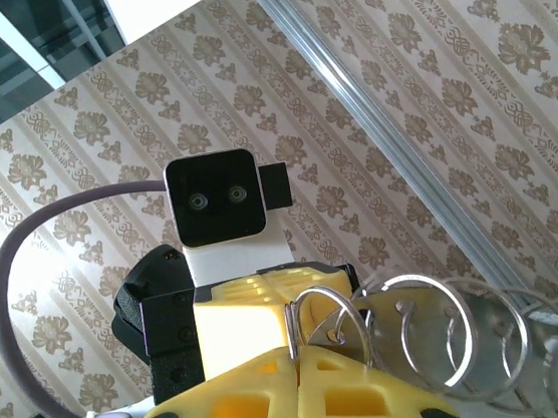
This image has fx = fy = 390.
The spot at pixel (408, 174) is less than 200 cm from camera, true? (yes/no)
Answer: Yes
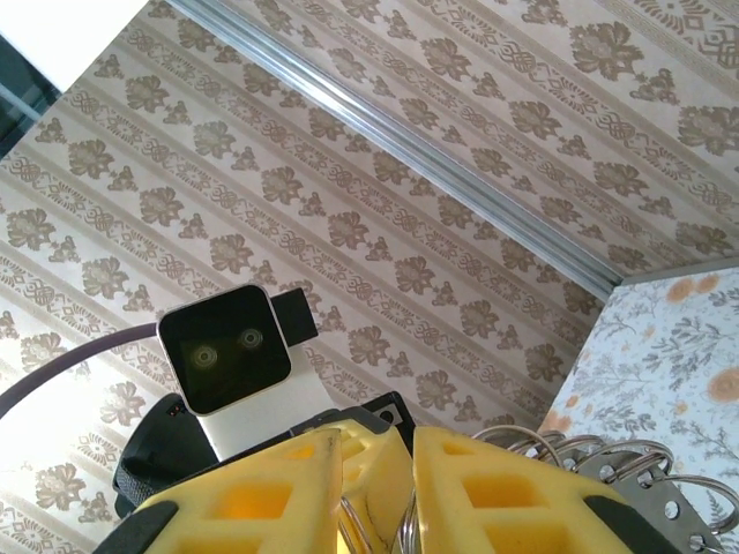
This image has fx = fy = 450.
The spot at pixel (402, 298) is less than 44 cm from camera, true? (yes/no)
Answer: No
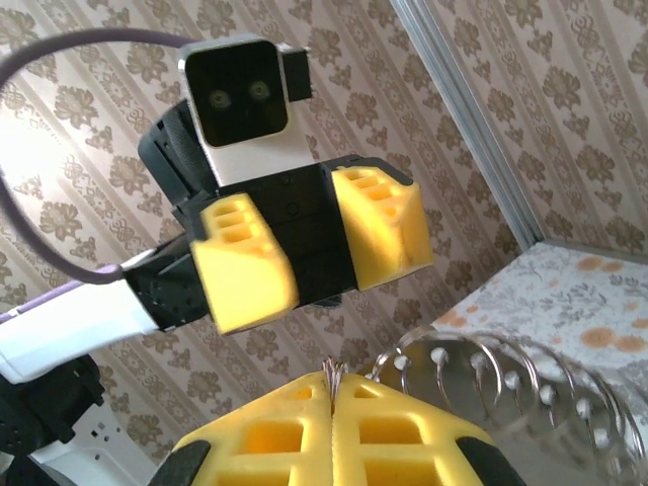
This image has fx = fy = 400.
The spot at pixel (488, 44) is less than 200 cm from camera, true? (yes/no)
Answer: Yes
